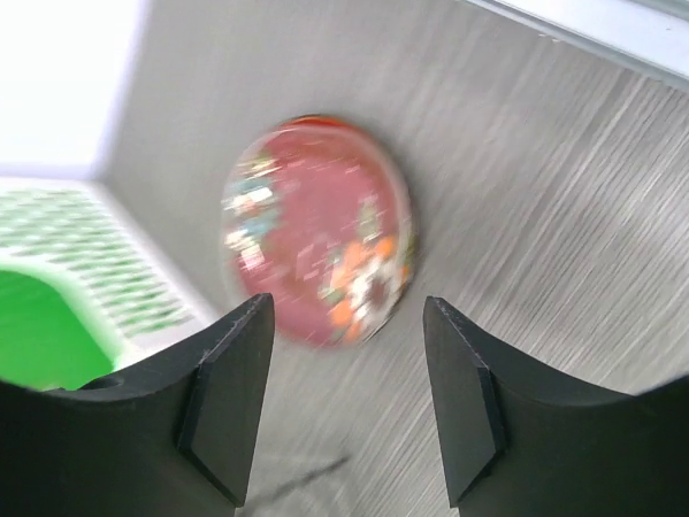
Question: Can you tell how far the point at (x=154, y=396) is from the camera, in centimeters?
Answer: Estimated at 6.6 cm.

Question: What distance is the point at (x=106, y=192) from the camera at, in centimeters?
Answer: I'd say 47.3 cm.

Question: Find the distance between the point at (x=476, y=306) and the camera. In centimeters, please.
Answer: 25.9 cm.

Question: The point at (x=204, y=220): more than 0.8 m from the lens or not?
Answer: no

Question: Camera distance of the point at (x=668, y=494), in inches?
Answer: The point at (x=668, y=494) sits about 1.5 in away.

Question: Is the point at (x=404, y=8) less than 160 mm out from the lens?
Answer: no

